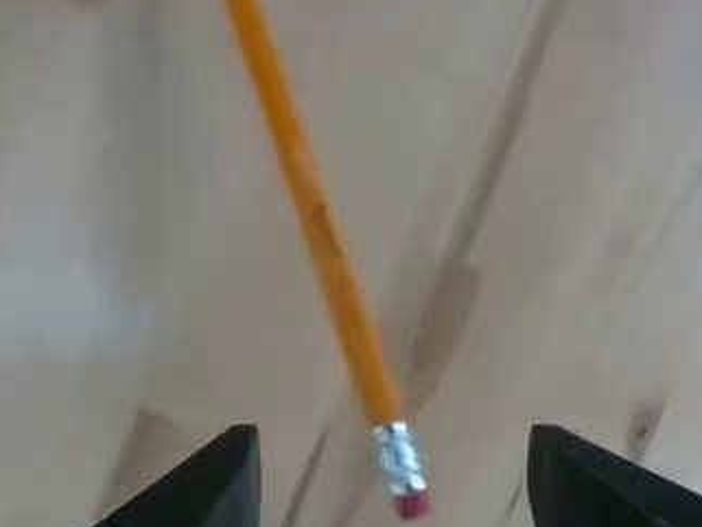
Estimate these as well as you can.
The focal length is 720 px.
gripper approach distance the orange pencil at pixel (359,344) (cm): 7.0
the orange pencil at pixel (359,344) left-right offset from the fingertips (cm; positive means left): +0.7
